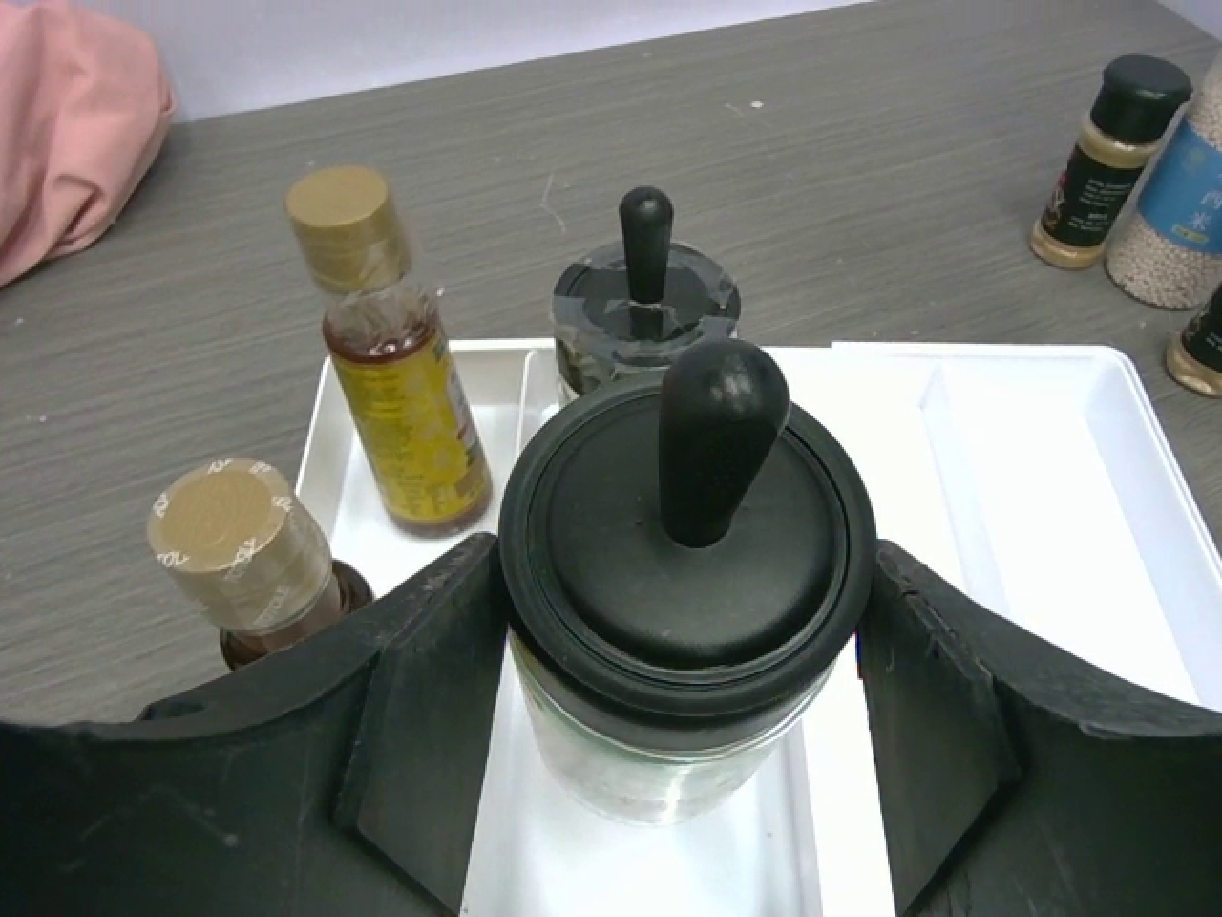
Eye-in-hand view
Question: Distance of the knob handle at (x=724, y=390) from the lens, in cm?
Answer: 9.9 cm

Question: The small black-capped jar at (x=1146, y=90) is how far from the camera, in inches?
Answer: 15.1 in

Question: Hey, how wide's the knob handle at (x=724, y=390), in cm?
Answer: 1.5 cm

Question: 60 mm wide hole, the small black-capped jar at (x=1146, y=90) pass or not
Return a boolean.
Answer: True

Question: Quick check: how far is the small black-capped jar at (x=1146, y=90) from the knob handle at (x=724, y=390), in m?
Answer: 0.391 m

